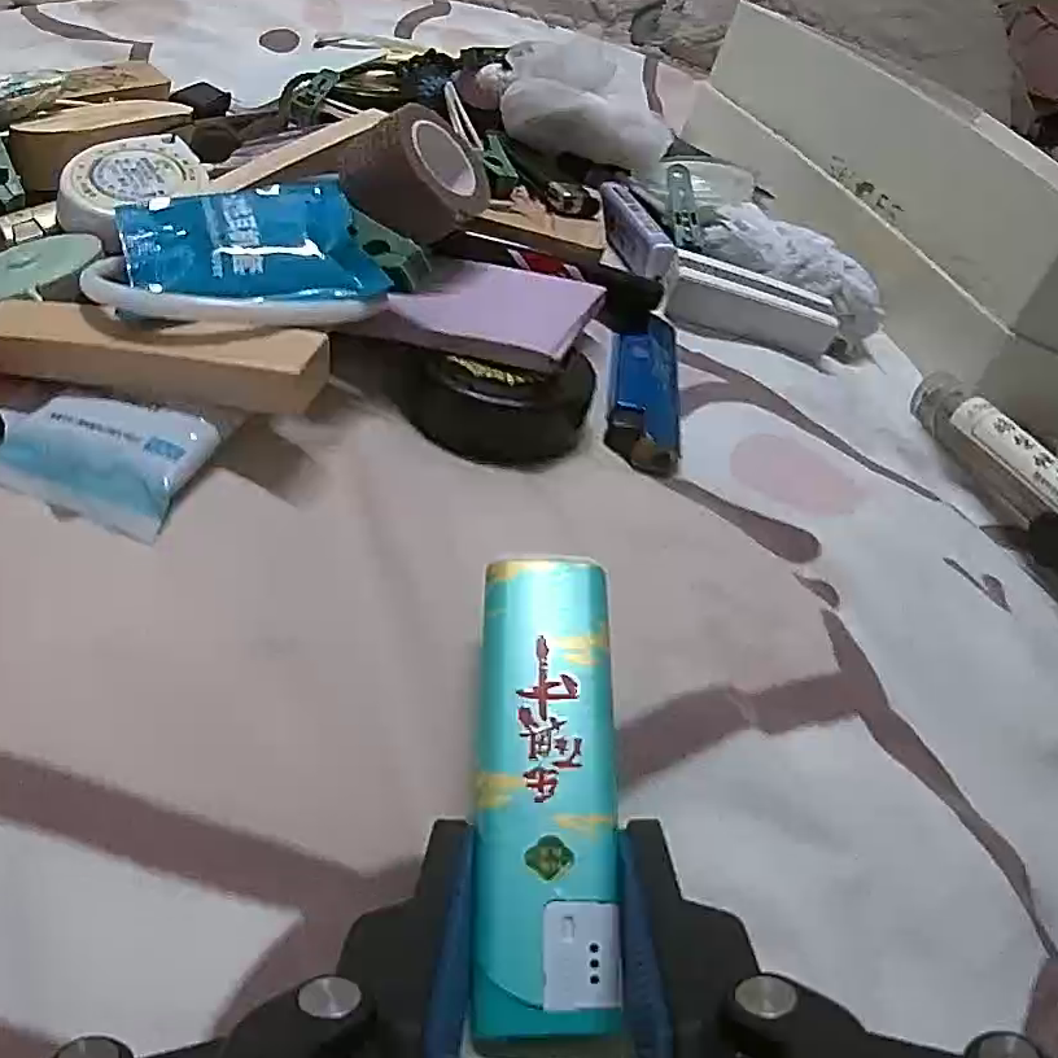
Input: What's the actual width across the teal lighter?
Output: ~2.0 cm
Input: Next: the wood block at pixel <271, 372> or the teal lighter, which is closer to the camera?
Output: The teal lighter
